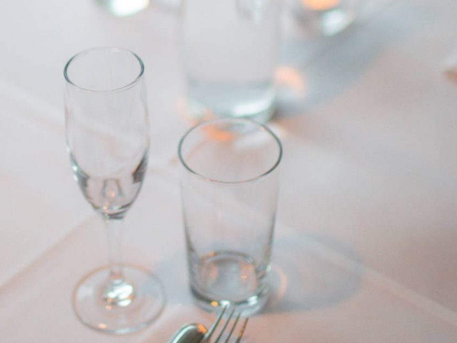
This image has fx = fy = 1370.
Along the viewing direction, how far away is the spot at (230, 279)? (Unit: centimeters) About 86.3 centimetres
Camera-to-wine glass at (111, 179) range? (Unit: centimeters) About 83.6 centimetres
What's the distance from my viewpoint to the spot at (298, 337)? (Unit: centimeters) About 83.3 centimetres
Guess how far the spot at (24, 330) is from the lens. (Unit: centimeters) About 85.1 centimetres
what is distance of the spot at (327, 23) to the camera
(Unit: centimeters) About 111.4 centimetres
